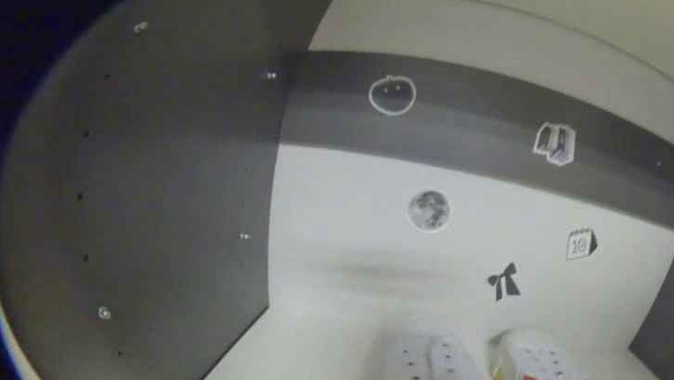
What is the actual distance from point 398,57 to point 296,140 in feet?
0.471

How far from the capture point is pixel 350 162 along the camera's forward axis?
0.306 metres

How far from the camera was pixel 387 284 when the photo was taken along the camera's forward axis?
0.308 meters

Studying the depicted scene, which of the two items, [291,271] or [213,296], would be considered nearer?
[213,296]

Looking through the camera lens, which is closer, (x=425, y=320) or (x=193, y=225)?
(x=193, y=225)

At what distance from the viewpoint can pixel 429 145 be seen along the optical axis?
285mm

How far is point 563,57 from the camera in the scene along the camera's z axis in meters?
0.237

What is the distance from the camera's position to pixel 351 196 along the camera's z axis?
12.17 inches

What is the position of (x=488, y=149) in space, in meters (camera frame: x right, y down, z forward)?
(0.146, -0.051, 0.270)

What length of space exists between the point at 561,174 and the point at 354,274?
261 millimetres

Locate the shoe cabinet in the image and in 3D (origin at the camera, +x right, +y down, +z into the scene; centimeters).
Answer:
(301, 358), at (-4.6, 17.8, 24.6)

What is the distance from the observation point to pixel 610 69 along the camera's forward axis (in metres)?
0.219

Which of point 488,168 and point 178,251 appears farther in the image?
point 488,168

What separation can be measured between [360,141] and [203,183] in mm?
158

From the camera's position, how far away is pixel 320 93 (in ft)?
1.010

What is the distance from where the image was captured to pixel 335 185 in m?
0.312

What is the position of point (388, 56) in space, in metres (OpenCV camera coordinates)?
(0.041, -0.163, 0.288)

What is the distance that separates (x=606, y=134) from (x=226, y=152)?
38.7 centimetres
